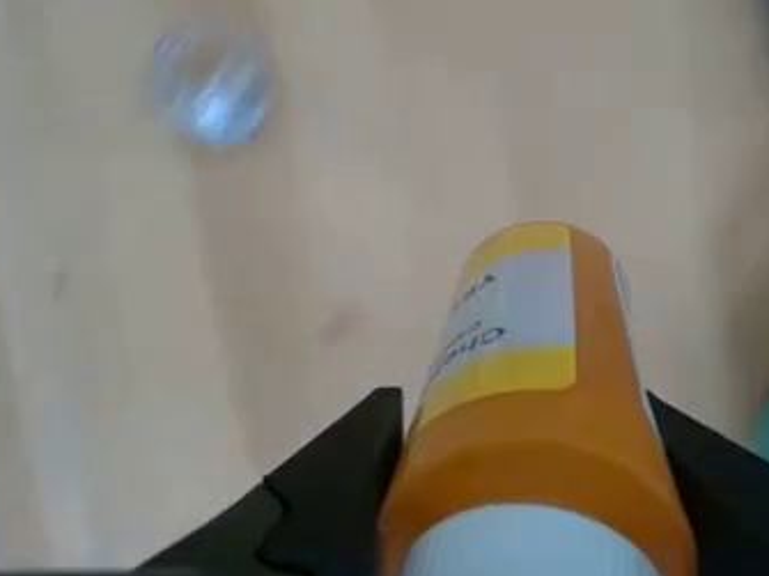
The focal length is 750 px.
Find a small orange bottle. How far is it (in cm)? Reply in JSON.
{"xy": [536, 533], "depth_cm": 6.7}
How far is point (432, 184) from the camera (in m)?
0.34
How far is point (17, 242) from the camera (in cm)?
32.4
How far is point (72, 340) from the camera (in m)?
0.33
